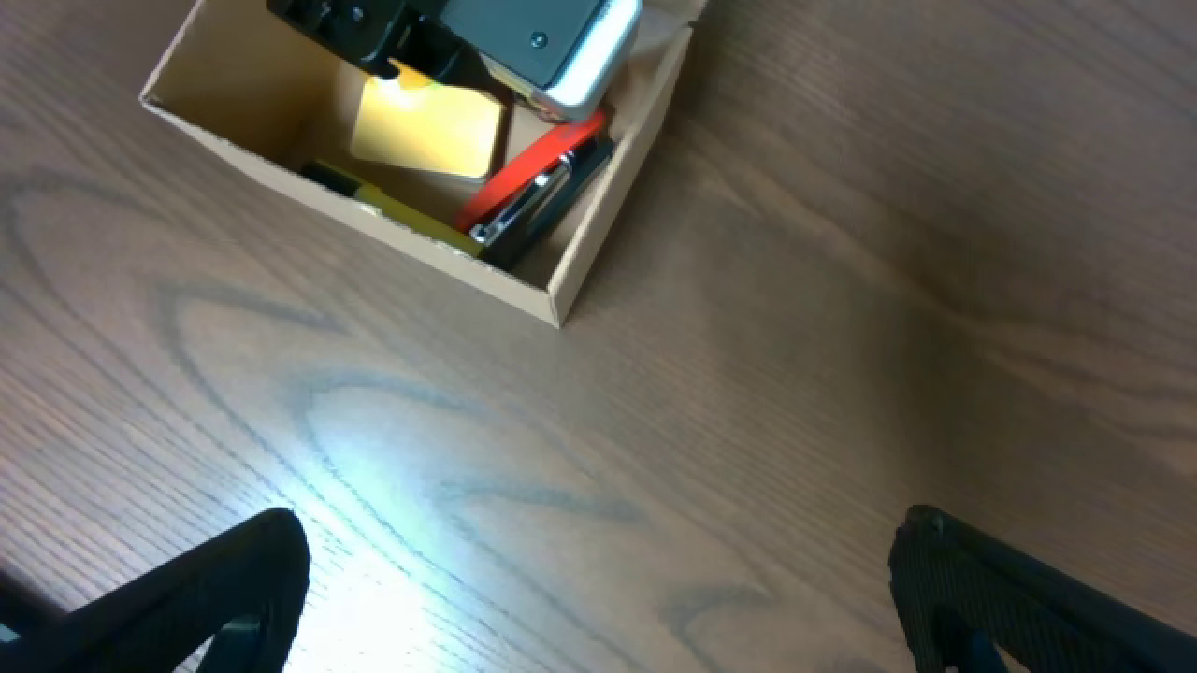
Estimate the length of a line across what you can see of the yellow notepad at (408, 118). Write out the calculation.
Real span ≈ 7.9 cm
Edges: (359, 108), (497, 136)
Apparent span = √((497 - 359)² + (136 - 108)²) = 141 px
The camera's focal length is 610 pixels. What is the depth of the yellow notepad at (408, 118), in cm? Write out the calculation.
Depth = focal length × real span / apparent span = 610 × 7.9 / 141 = 34.2 cm
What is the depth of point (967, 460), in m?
0.337
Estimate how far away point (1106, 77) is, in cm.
36.8
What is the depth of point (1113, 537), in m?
0.334
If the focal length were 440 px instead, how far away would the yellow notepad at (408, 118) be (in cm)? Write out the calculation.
Depth = focal length × real span / apparent span = 440 × 7.9 / 141 = 24.7 cm
